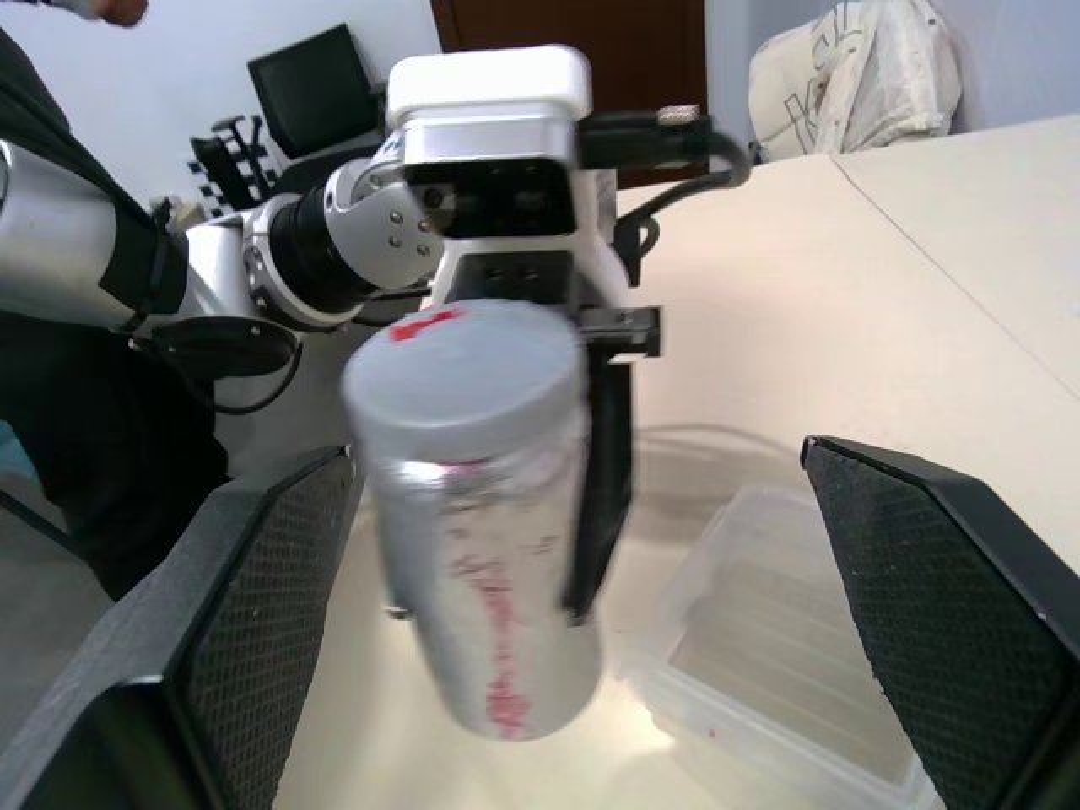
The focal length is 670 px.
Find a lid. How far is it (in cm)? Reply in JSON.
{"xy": [463, 380], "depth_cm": 11.7}
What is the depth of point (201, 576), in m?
0.062
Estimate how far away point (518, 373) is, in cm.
11.7
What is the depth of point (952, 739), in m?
0.068
